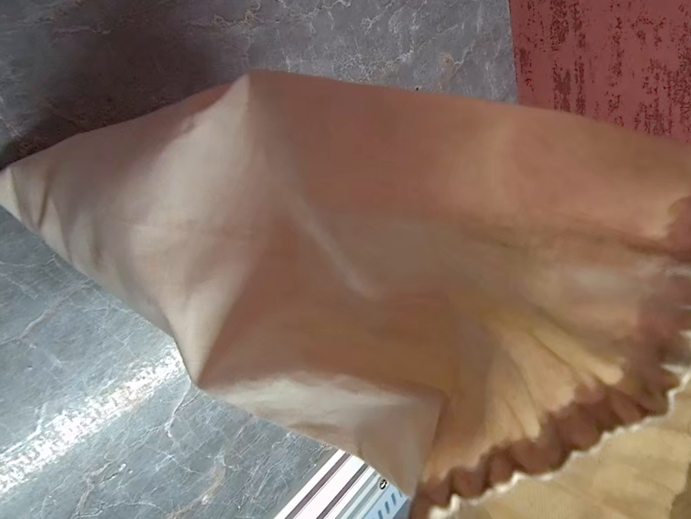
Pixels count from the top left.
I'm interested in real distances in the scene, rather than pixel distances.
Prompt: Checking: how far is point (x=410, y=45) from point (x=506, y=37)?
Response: Roughly 7.0 inches in a straight line.

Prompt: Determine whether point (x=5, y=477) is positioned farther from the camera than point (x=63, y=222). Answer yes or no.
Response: Yes

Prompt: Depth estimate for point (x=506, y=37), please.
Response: Point (x=506, y=37) sits about 21.0 inches away.

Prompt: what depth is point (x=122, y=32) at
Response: About 11.0 inches from the camera.

